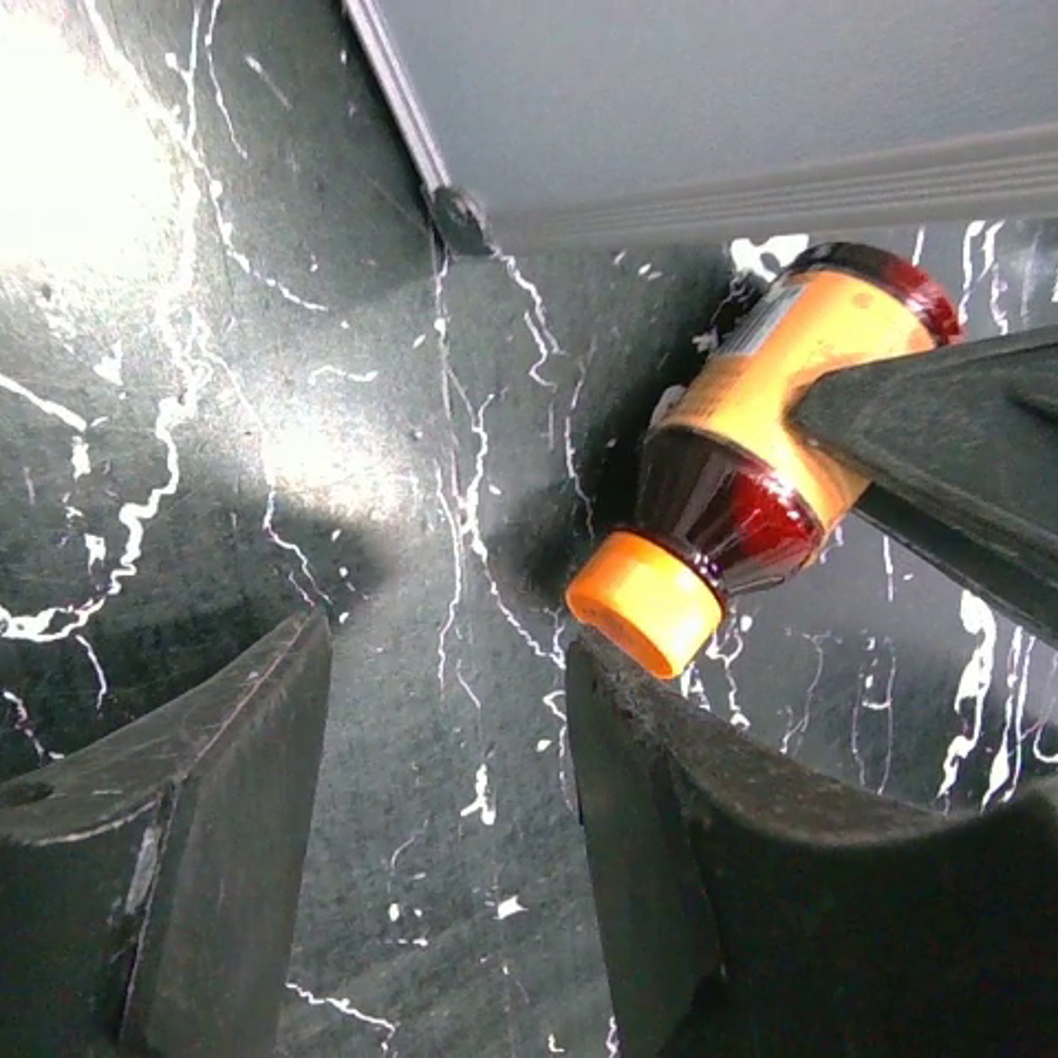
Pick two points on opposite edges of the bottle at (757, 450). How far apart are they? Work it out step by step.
True size ~ 4.0 cm
Opposite edges: (684, 395), (843, 514)
Apparent size = sqrt((843 - 684)**2 + (514 - 395)**2) = 199 px
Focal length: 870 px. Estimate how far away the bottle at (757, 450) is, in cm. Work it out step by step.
Depth = focal length * true size / apparent size = 870 * 4.0 / 199 = 17.5 cm
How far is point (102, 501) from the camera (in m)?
0.139
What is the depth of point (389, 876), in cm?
18.8
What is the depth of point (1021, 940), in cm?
3.5
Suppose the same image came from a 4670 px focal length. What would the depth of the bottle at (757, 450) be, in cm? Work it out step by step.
Depth = focal length * true size / apparent size = 4670 * 4.0 / 199 = 93.9 cm
